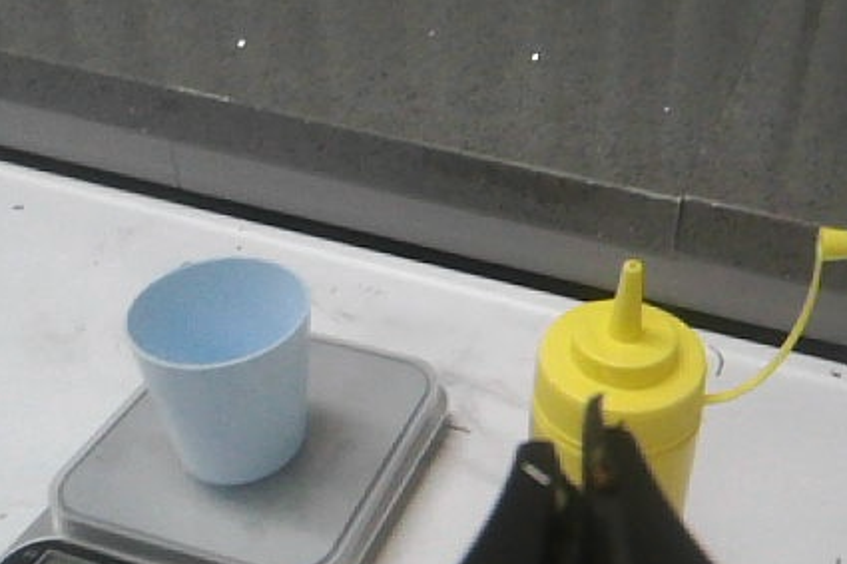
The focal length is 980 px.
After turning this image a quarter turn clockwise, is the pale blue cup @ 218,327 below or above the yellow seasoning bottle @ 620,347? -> Above.
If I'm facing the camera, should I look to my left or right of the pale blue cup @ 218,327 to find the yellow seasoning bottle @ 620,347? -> Left.
